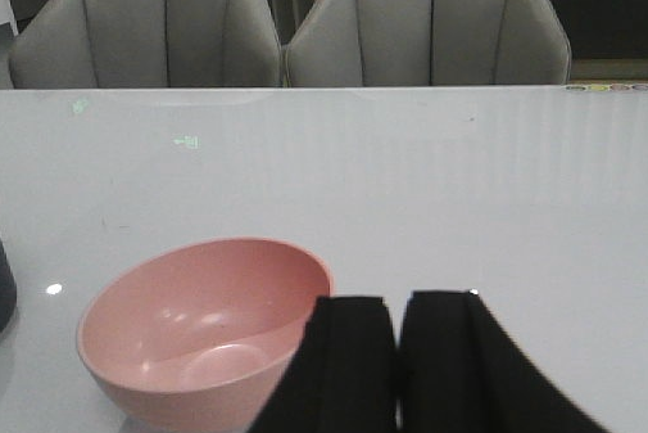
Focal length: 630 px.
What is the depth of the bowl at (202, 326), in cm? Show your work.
Actual size ≈ 13.2 cm
Edge pixels: (138, 418), (246, 238)
Apparent size = sqrt((246 - 138)^2 + (418 - 238)^2) = 210 px
Depth = focal length * actual size / apparent size = 630 * 13.2 / 210 = 39.6 cm
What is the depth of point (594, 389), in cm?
36.2
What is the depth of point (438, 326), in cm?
10.7
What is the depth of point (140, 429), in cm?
35.3
